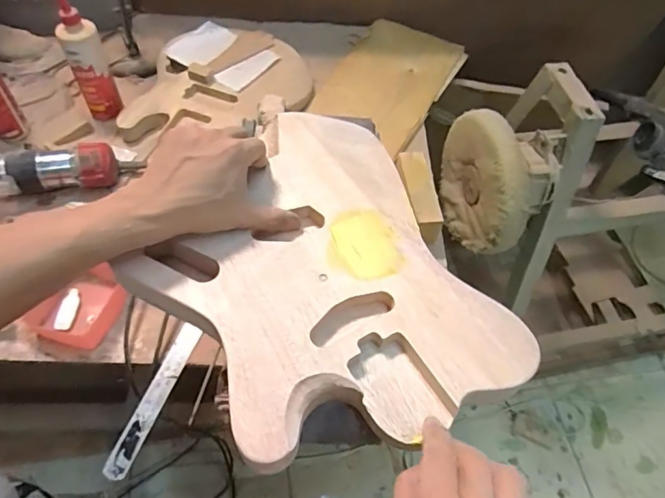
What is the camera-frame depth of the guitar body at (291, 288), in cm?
45.2
